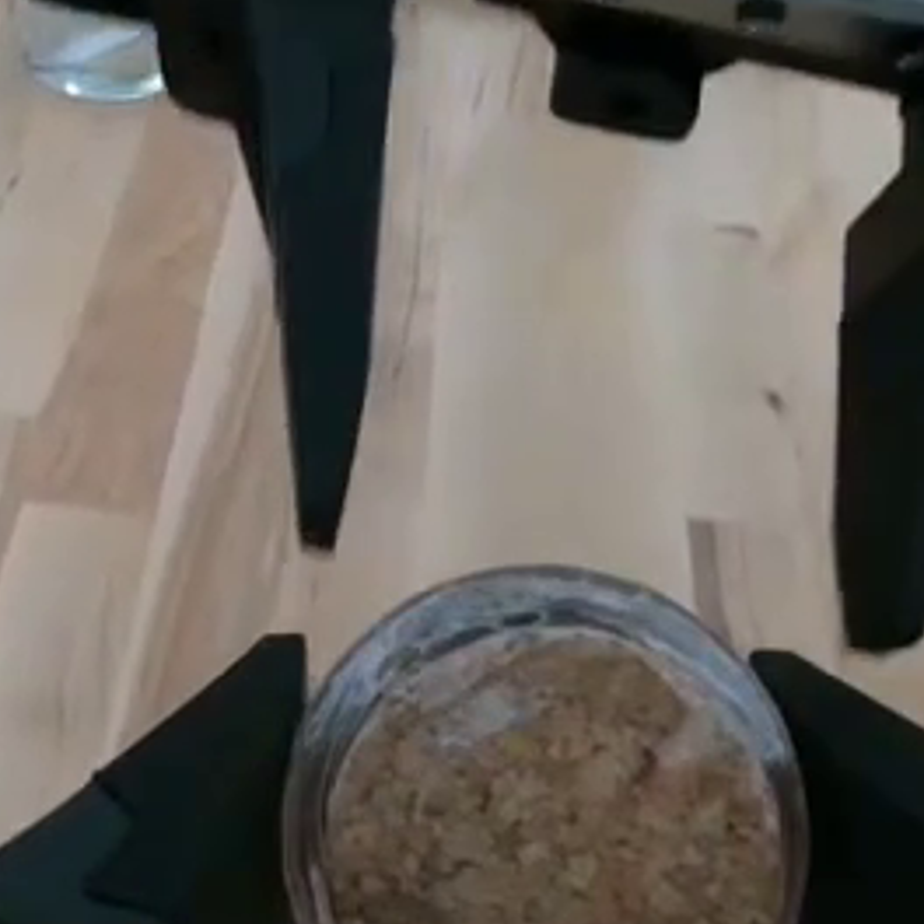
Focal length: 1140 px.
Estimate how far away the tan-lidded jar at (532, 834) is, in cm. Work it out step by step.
True size ≈ 3.7 cm
Opposite edges: (285, 834), (806, 834)
Size in pixels = 806 - 285 = 521 px
Depth = focal length * true size / size in pixels = 1140 * 3.7 / 521 = 8.1 cm
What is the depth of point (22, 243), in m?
0.44
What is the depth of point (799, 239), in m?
0.48
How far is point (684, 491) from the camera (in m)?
0.40
